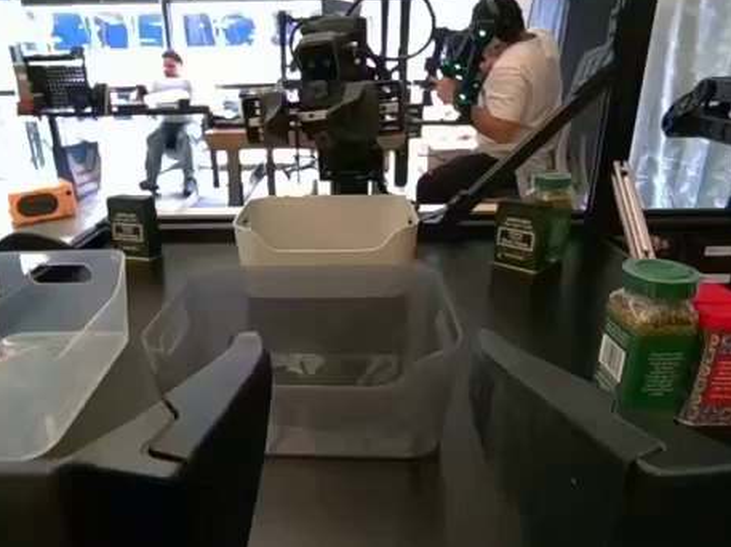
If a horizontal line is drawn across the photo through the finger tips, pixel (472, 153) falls above it.
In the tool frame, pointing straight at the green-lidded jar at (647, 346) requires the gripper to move down.
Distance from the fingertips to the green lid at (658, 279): 325 mm.
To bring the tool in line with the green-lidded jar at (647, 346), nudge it right.
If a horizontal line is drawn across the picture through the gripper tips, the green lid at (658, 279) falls above it.
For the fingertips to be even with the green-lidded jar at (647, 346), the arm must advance 221 mm.
